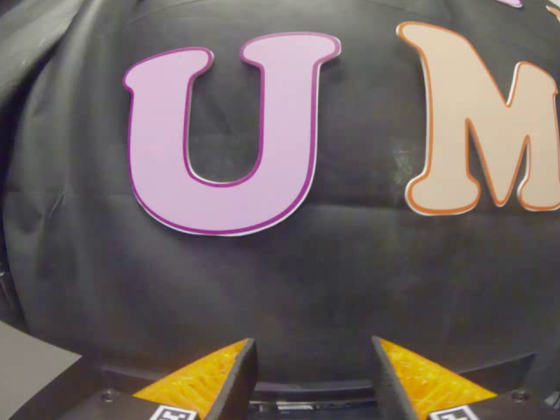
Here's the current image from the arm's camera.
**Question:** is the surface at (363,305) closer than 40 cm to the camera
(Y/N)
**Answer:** Y.

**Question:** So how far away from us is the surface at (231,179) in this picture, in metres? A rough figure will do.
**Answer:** Around 0.32 m.

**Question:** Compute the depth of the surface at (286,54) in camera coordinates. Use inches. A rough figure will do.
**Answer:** Around 12 in.

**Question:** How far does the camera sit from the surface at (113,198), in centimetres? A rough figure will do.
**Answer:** Around 33 cm.

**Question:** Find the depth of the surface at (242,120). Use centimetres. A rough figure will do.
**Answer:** Around 32 cm.

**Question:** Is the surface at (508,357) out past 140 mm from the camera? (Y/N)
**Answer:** Y.

